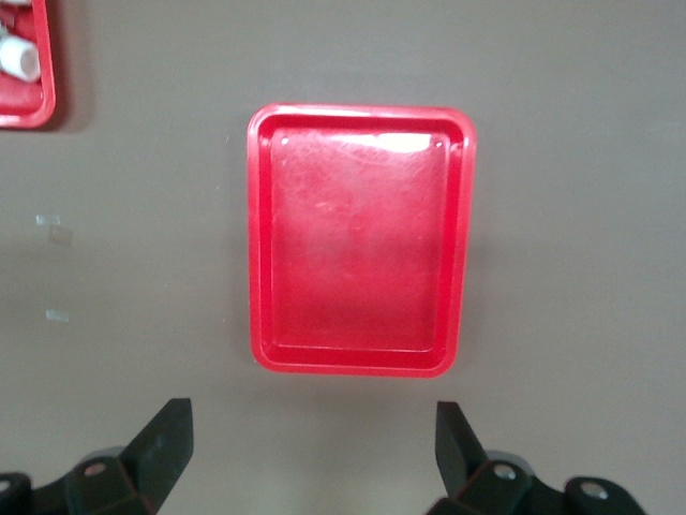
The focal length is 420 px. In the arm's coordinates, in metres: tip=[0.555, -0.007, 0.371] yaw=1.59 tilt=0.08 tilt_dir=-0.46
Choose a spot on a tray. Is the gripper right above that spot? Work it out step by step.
Tray: at (360, 188)
Spot straight below the gripper: (344, 252)
Gap right in the image: about 0.022 m
Gap up in the image: about 0.081 m
Image right, in the arm's axes = (cos(yaw), sin(yaw)) = (cos(1.59), sin(1.59)) = (-0.019, 1.000)
Image up, in the arm's axes = (-sin(yaw), cos(yaw)) = (-1.000, -0.019)
Move = gap right * image right + gap up * image up = 0.022 * (-0.019, 1.000) + 0.081 * (-1.000, -0.019) = (-0.081, 0.020) m
Goal = tip + move = (0.555, -0.007) + (-0.081, 0.020) = (0.474, 0.013) m
Distance to move = sqrt((-0.081)^2 + 0.020^2) = 0.083 m
Lined up (within 0.02 m)? 0.083 >= 0.02, so no
